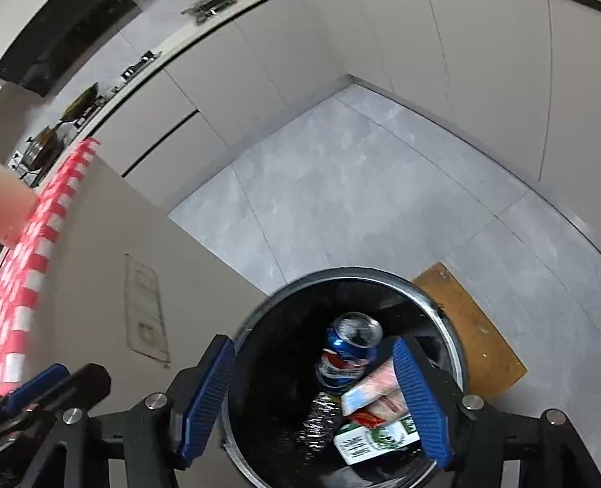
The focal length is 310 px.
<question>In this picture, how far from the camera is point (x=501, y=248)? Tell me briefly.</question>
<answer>Estimated at 2.8 ft.</answer>
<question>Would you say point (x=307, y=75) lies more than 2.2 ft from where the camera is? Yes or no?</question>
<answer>Yes</answer>
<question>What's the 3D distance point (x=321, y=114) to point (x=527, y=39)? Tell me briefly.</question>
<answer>My estimate is 4.4 ft.</answer>
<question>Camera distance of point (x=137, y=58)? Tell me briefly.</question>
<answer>Close to 5.2 ft.</answer>
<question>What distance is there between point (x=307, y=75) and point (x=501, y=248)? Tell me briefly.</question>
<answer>Somewhere around 4.7 ft.</answer>
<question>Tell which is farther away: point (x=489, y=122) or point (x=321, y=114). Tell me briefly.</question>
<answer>My answer is point (x=321, y=114).</answer>
